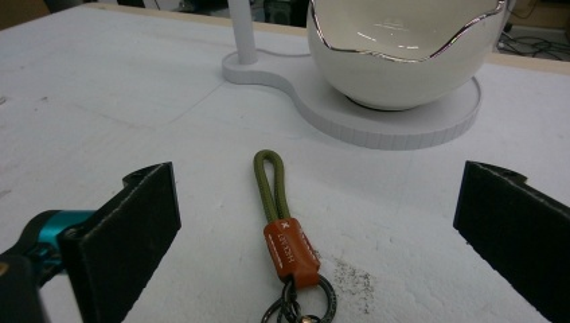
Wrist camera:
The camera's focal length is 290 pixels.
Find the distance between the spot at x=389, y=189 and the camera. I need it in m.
0.196 metres
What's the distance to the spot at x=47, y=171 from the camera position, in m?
0.228 metres
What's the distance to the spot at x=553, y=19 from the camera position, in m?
1.853 metres
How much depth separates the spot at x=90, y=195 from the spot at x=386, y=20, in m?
0.057 metres
